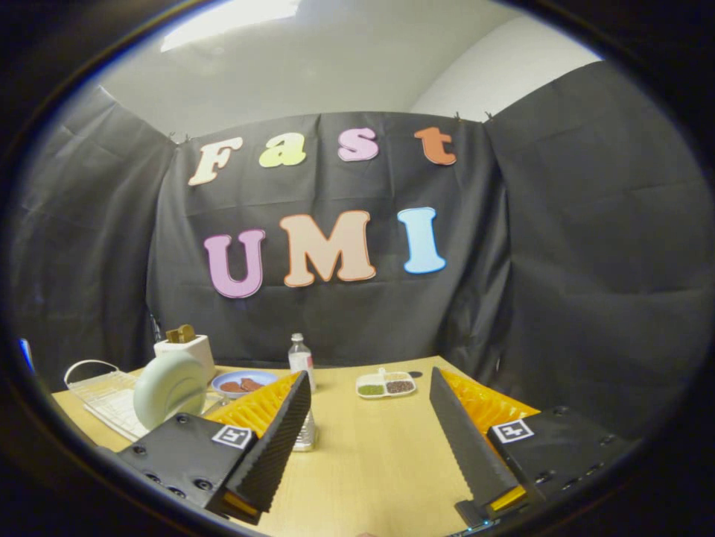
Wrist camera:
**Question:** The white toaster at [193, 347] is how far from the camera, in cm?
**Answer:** About 55.7 cm.

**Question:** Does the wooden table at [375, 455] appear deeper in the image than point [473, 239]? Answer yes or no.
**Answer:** no

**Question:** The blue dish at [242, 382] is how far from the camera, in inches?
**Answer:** Somewhere near 23.3 in.

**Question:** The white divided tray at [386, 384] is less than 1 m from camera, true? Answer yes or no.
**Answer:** yes

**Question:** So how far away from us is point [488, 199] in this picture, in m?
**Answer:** The camera is 0.929 m from point [488, 199].

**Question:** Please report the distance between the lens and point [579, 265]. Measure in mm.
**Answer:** Close to 573 mm.

